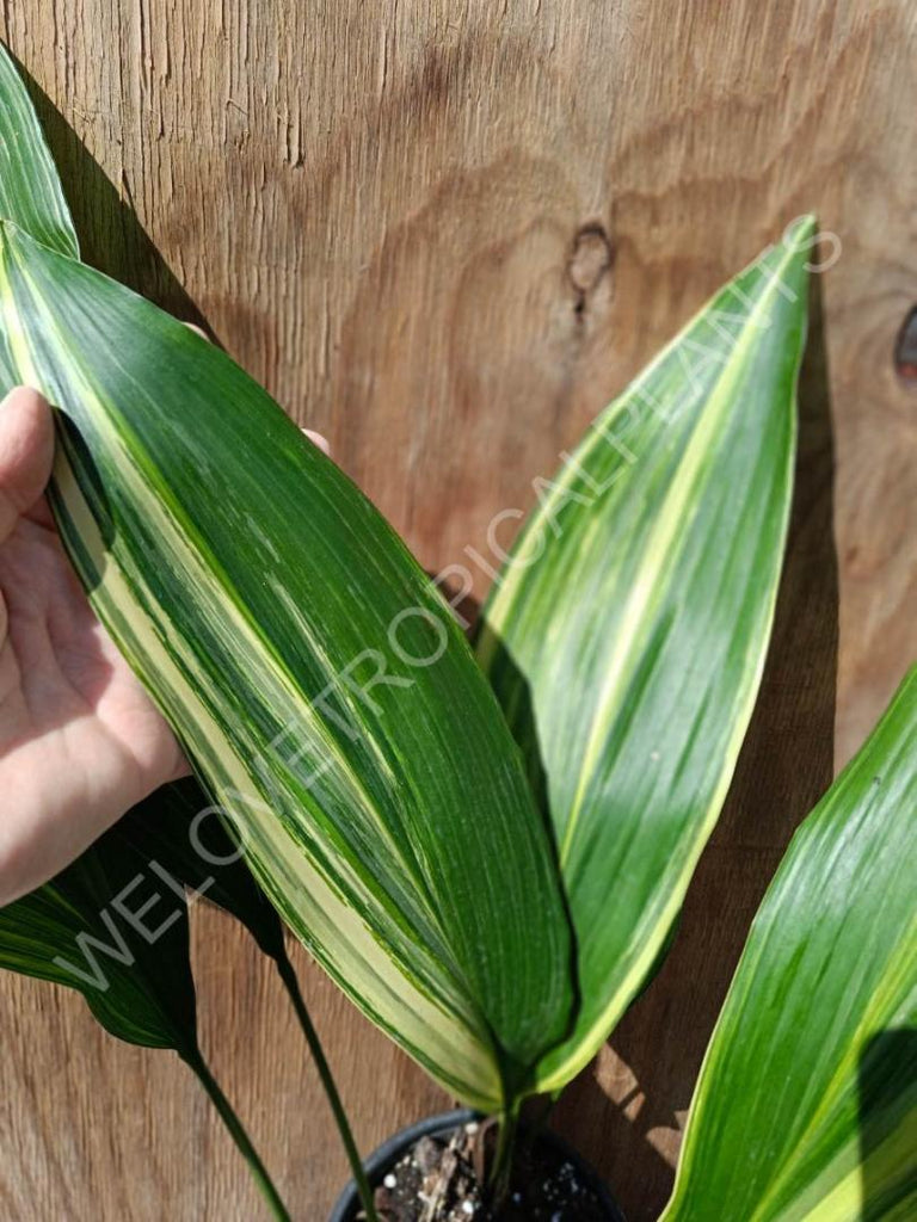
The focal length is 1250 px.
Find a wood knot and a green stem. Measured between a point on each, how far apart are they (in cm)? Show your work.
Wood knot: pixel (589, 261), depth ≈ 36.1 cm
Green stem: pixel (505, 1152), depth ≈ 37.2 cm
Gap across the image ≈ 26.2 cm
Depth gap = 37.2 - 36.1 = 1.1 cm
Straight-line distance = √(gap across the image² + depth gap²) = √(26.2² + 1.1²) = 26.2 cm
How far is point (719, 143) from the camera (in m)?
0.350
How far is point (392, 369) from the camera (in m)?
0.371
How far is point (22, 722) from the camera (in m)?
0.320
